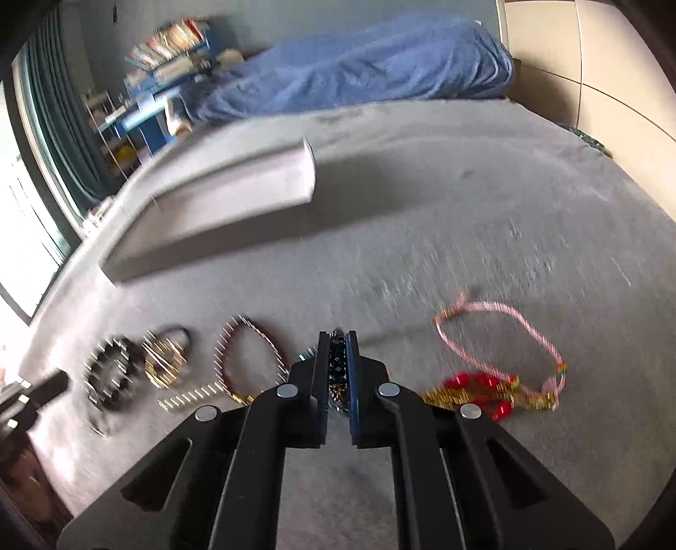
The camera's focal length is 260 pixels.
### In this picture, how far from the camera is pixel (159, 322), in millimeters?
203 millimeters

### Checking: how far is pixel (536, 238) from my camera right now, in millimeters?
189 millimeters

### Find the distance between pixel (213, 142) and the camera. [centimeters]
68.1 centimeters

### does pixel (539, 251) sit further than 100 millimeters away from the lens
Yes

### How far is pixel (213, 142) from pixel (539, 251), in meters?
0.858 meters

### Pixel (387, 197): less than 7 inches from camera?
No

